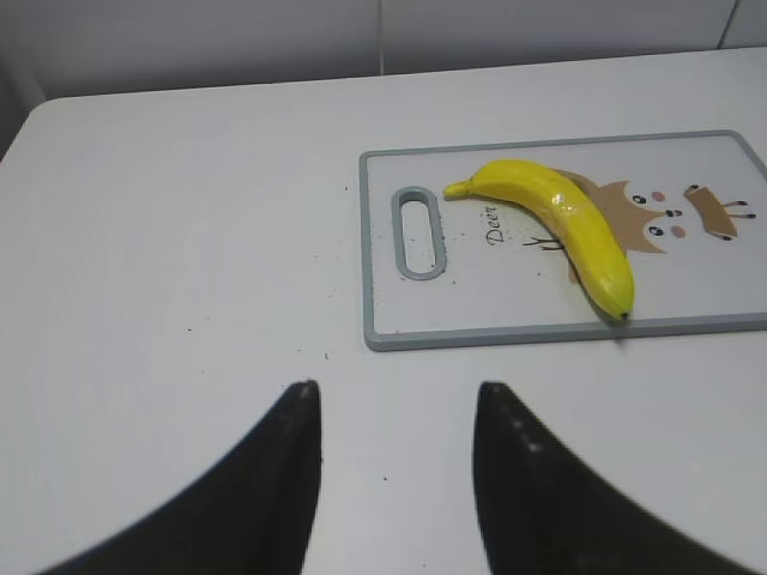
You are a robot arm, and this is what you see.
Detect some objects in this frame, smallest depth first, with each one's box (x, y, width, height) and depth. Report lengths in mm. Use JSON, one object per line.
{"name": "yellow banana", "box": [445, 159, 189, 161], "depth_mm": 423}
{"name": "gray cutting board", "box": [361, 131, 406, 220], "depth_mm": 486}

